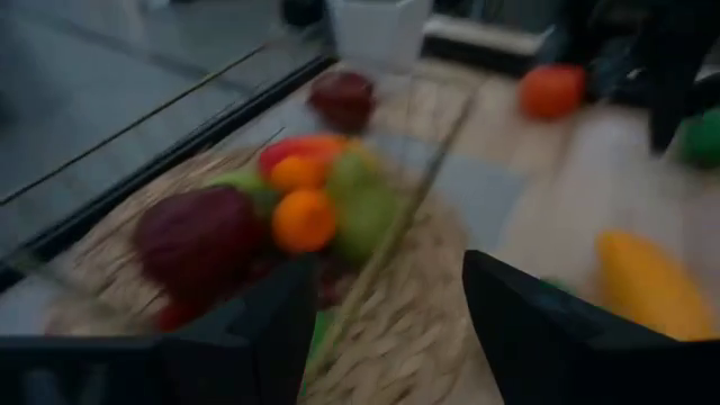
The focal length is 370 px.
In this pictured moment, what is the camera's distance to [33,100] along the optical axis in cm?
229.0

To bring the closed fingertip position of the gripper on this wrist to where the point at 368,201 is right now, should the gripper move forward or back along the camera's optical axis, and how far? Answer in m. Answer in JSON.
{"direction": "forward", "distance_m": 0.181}

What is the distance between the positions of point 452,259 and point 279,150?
191 mm

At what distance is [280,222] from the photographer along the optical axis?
0.252 m

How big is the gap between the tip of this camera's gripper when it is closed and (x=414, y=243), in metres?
0.242

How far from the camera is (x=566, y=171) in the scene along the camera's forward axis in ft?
1.443

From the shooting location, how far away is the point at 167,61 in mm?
2639

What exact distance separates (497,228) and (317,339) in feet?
0.722

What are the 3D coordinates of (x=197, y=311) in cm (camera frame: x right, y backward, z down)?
(-11.7, -25.6, 7.4)

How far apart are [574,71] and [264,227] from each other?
0.467 m

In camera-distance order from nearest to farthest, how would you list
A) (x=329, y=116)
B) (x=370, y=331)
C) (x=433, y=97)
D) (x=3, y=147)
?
(x=370, y=331) → (x=329, y=116) → (x=433, y=97) → (x=3, y=147)

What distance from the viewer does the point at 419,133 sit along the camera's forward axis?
490mm

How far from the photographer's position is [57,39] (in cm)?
291.6

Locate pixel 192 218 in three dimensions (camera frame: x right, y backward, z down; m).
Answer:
(-0.107, -0.229, 0.008)

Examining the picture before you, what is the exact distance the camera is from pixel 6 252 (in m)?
0.338

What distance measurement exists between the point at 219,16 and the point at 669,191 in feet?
11.957

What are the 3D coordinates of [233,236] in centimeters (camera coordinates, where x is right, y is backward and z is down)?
(-8.4, -23.7, 2.0)

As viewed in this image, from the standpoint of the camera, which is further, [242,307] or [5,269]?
[5,269]

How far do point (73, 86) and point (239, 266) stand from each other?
9.725 ft

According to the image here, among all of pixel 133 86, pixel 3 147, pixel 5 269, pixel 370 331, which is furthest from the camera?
pixel 133 86

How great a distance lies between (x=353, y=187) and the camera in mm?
282

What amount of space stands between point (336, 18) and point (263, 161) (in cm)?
27.5

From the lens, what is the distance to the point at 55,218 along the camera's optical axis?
369 mm

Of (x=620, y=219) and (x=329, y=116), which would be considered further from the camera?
(x=329, y=116)

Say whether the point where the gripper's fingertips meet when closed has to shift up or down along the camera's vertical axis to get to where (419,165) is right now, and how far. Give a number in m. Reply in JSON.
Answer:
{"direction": "up", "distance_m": 0.067}

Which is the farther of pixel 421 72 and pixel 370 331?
pixel 421 72

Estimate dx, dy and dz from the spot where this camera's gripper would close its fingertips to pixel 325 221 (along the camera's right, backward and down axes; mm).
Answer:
(-36, -151, -8)
